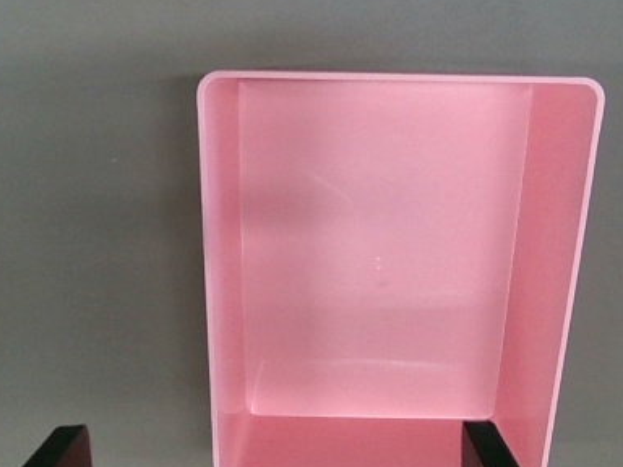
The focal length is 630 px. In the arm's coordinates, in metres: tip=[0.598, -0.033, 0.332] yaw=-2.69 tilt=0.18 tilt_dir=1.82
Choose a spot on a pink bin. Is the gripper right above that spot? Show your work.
Pink bin: pixel (396, 218)
Where the gripper would land: (315, 155)
Gap right in the image ≈ 0.063 m
Gap up in the image ≈ -0.051 m
Image right, in the arm's axes = (cos(yaw), sin(yaw)) = (cos(-2.69), sin(-2.69)) = (-0.900, -0.436)
Image up, in the arm's axes = (-sin(yaw), cos(yaw)) = (0.436, -0.900)
Move = gap right × image right + gap up × image up = 0.063 × (-0.900, -0.436) + (-0.051) × (0.436, -0.900) = (-0.079, 0.018) m
New position = tip + move = (0.598, -0.033) + (-0.079, 0.018) = (0.519, -0.015) m
Distance to move = √((-0.079)² + 0.018²) = 0.081 m
Lined up (within 0.02 m)? 0.081 ≥ 0.02, so no
